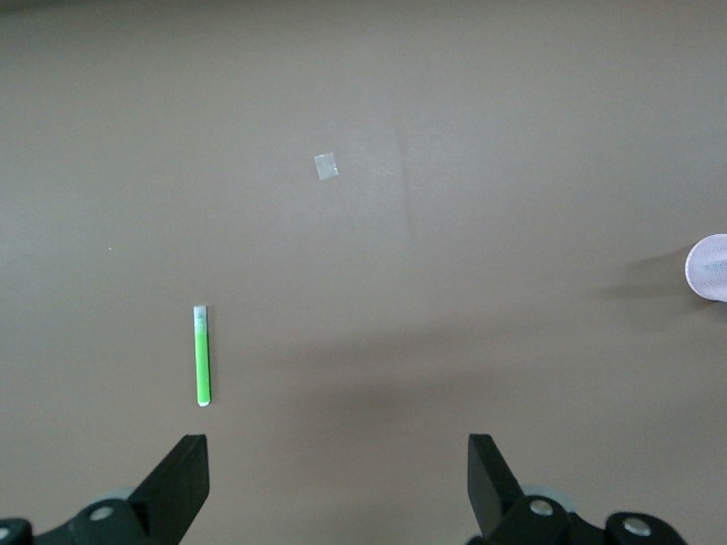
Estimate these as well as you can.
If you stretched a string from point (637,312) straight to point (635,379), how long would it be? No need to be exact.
Approximately 8 cm.
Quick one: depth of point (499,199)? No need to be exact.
Approximately 54 cm.
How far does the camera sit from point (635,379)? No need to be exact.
Approximately 55 cm.
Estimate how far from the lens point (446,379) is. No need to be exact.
Approximately 56 cm.
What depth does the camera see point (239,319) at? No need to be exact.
Approximately 57 cm.
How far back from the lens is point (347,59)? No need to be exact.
Approximately 53 cm.
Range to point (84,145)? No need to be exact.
Approximately 56 cm.
